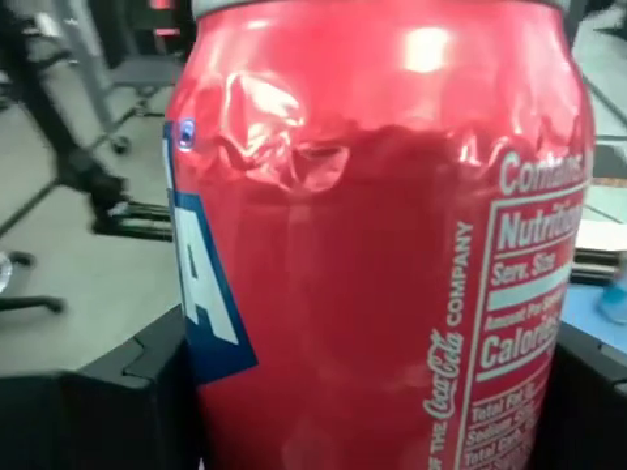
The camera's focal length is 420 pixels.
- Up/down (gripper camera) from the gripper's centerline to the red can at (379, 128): up
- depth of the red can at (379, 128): 2.1 inches
